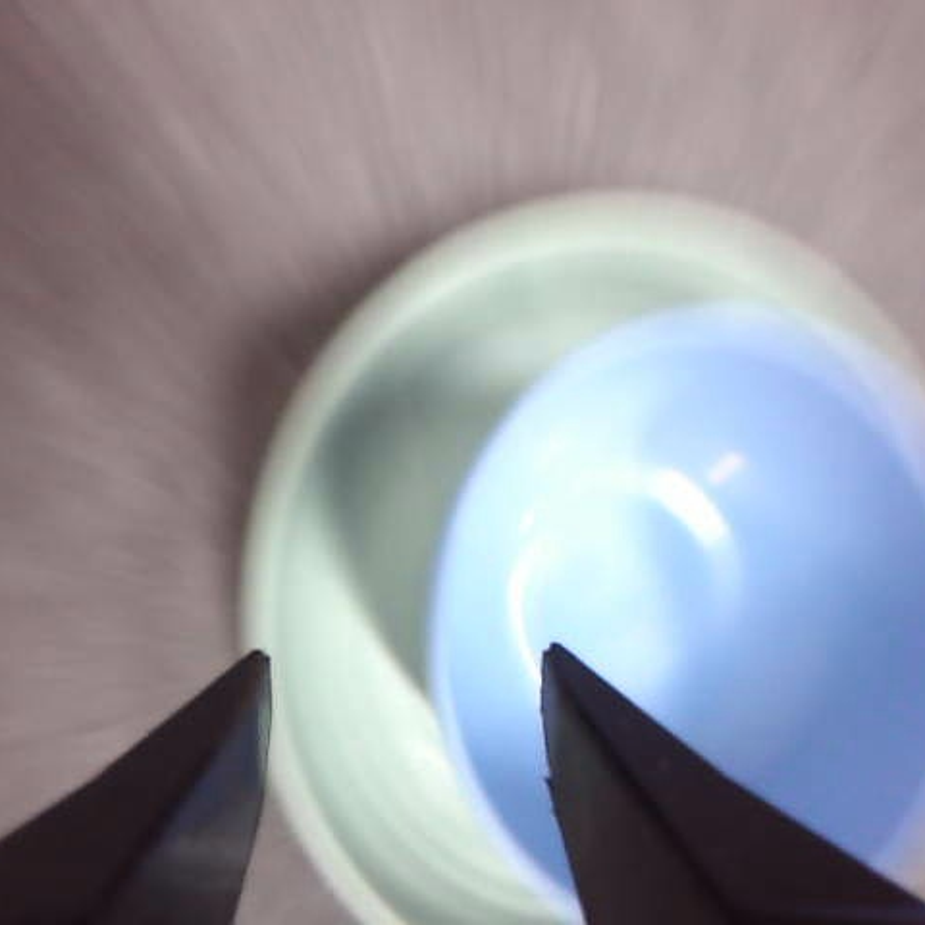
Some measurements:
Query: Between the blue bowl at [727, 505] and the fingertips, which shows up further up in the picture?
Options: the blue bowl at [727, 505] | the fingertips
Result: the blue bowl at [727, 505]
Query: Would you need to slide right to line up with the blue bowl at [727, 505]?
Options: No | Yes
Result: Yes
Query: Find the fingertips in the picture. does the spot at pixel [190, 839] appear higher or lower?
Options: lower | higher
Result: lower
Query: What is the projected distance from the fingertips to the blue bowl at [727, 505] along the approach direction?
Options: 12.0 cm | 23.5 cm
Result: 12.0 cm
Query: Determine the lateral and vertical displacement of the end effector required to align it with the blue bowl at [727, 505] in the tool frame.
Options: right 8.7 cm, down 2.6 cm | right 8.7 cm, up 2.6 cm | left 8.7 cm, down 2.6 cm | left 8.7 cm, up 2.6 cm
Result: right 8.7 cm, down 2.6 cm
